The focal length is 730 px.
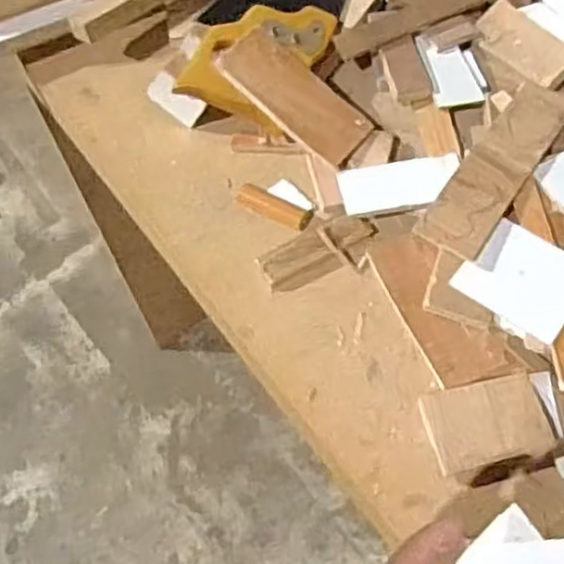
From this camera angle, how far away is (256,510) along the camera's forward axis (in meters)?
1.317

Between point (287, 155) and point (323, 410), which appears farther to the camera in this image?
point (287, 155)

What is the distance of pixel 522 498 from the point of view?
1.586ft

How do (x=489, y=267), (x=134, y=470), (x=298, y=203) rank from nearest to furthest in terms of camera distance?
(x=489, y=267)
(x=298, y=203)
(x=134, y=470)

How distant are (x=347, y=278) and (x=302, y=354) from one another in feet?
0.230

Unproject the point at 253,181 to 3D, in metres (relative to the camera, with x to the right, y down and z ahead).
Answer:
(-0.024, -0.086, 0.616)

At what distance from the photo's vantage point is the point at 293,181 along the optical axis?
612 millimetres

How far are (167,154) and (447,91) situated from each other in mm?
255

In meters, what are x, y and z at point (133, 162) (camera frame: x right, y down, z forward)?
(-0.129, -0.105, 0.636)

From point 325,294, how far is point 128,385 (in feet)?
3.196

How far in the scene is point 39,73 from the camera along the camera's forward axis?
698 mm

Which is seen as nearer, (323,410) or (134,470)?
(323,410)

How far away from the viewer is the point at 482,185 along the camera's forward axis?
0.555 meters

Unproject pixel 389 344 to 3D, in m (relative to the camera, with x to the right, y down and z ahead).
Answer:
(0.079, 0.045, 0.538)

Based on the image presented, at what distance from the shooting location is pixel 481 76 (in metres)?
0.643

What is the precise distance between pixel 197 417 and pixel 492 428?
972 millimetres

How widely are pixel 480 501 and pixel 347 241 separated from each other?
20.8 cm

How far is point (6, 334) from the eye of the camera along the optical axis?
5.050 feet

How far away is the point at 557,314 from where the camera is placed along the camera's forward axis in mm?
515

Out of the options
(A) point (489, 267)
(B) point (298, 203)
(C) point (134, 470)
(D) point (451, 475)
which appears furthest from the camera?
(C) point (134, 470)

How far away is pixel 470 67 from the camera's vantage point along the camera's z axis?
0.645 metres

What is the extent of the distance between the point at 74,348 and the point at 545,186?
115.2cm

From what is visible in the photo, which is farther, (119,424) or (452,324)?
(119,424)
